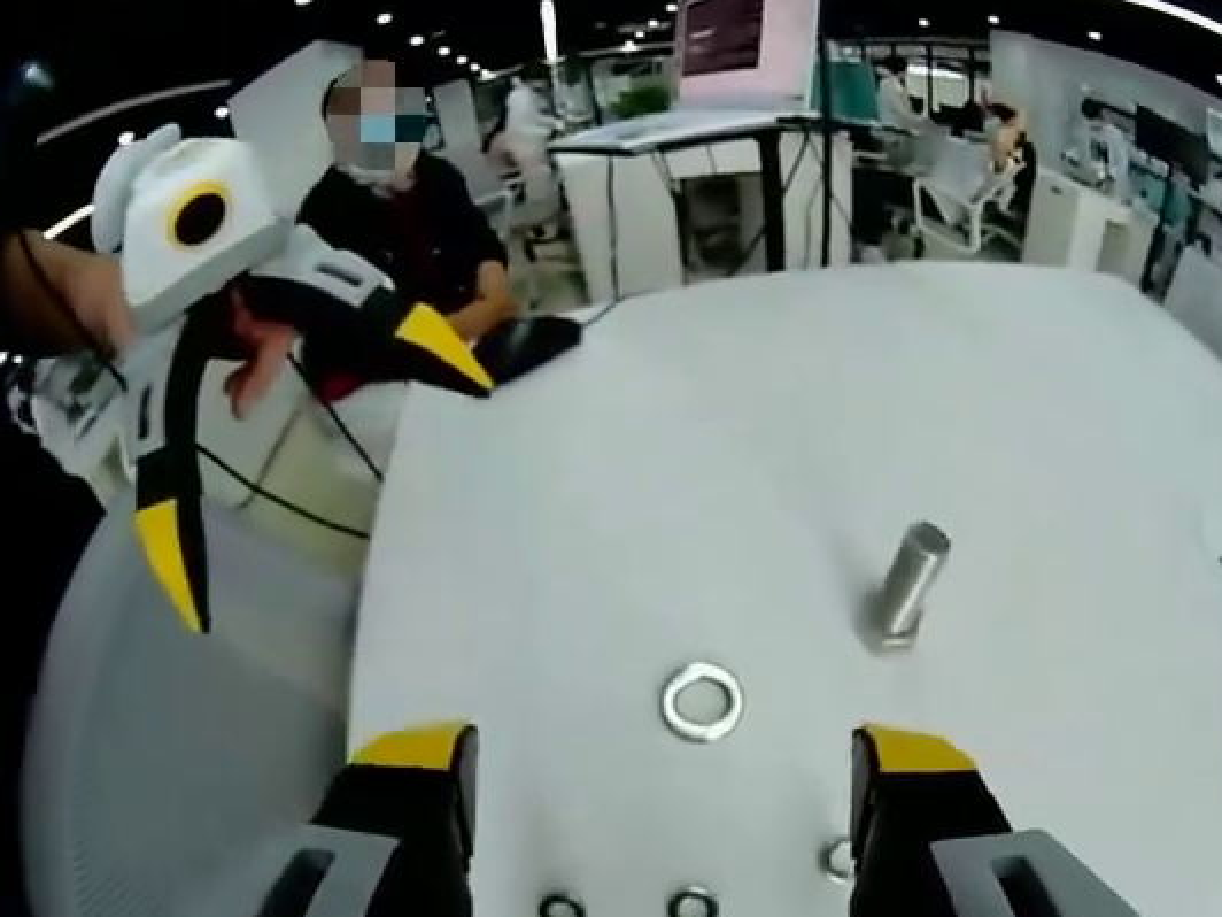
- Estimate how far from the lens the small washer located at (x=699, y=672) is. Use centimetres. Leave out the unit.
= 20.3
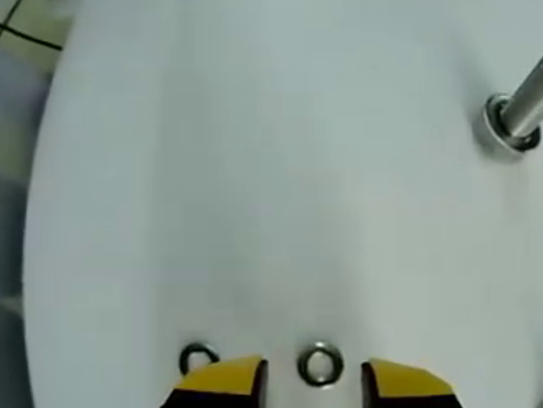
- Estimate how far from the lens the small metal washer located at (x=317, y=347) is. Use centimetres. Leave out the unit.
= 13.6
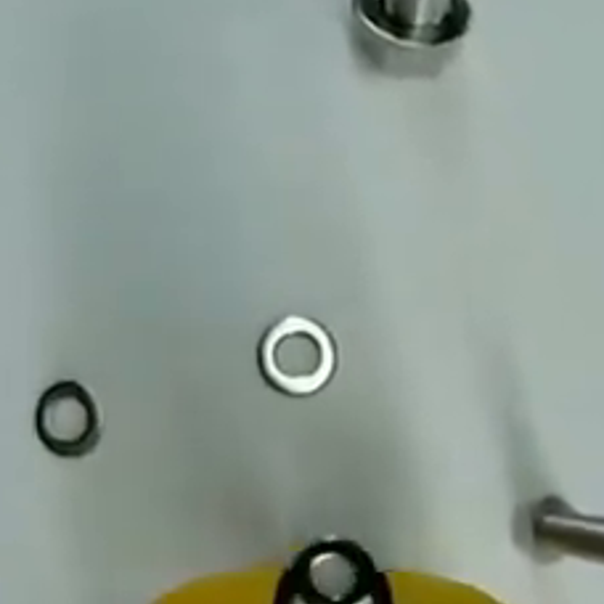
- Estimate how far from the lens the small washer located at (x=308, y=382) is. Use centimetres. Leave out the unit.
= 13.4
